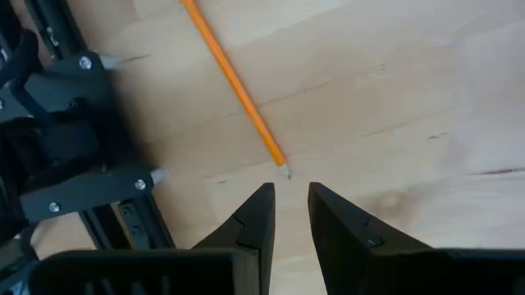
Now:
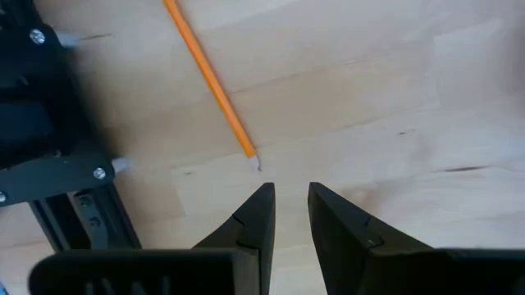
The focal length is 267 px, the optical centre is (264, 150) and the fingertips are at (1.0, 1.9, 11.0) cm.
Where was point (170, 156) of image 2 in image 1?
[204, 166]
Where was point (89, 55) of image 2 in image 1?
[130, 75]
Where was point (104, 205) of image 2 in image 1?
[144, 213]
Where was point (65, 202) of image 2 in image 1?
[109, 212]
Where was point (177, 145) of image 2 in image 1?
[210, 156]
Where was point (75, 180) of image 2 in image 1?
[118, 191]
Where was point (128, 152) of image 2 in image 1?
[165, 163]
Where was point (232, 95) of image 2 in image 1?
[262, 106]
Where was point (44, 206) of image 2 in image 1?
[91, 215]
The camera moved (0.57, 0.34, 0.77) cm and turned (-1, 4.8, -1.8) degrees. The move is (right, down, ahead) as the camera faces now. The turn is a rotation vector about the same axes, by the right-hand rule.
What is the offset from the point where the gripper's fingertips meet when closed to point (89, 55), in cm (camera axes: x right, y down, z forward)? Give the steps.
In image 1: (130, 75)
Lens distortion: small, but the shift is too small to rely on once the turn is undone
Estimated depth: about 21.1 cm
Right of the camera: about -14.1 cm
Down from the camera: about -7.6 cm
From the fingertips = (right, down, depth) - fingertips = (-14.1, -7.6, 21.1) - (1.0, 1.9, 11.0) = (-15.1, -9.5, 10.1) cm
Between the fingers? no
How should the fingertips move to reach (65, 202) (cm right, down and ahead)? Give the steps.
In image 1: (109, 212)
Lens distortion: small, but the shift is too small to rely on once the turn is undone
Estimated depth: about 23.9 cm
Right of the camera: about -18.2 cm
Down from the camera: about 4.8 cm
From the fingertips = (right, down, depth) - fingertips = (-18.2, 4.8, 23.9) - (1.0, 1.9, 11.0) = (-19.2, 2.9, 12.9) cm
Between the fingers? no
